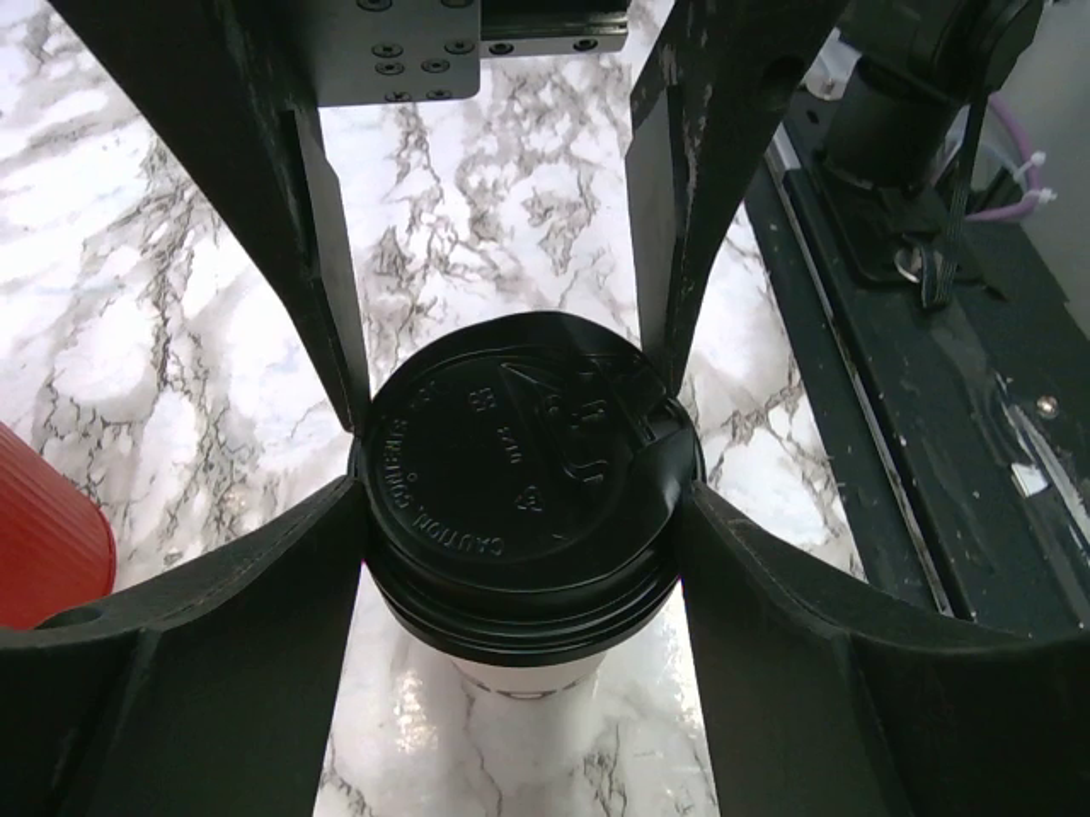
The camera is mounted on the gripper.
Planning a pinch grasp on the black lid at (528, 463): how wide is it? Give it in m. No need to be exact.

0.07 m

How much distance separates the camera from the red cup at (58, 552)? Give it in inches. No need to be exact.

9 in

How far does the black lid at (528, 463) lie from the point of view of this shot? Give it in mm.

149 mm

